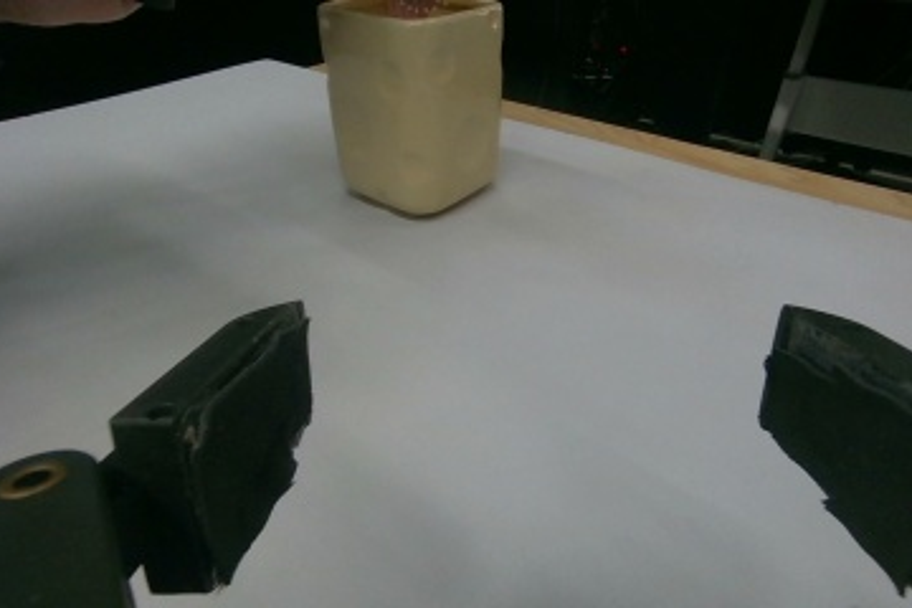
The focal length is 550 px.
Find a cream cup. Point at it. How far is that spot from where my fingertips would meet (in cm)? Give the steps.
Where the fingertips would meet: pixel (524, 335), depth ≈ 11.2 cm
Cream cup: pixel (411, 102), depth ≈ 28.6 cm
Ahead = object depth - fingertip depth = 28.6 - 11.2 = 17.4 cm
Right of the fingertips ≈ -4.5 cm
Down from the fingertips ≈ -11.1 cm
Straight-line distance = sqrt(ahead^2 + right^2 + down^2) = sqrt(17.4^2 + (-4.5)^2 + (-11.1)^2) = 21.1 cm
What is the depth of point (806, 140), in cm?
152.7
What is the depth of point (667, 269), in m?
0.293
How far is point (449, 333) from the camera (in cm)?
25.1
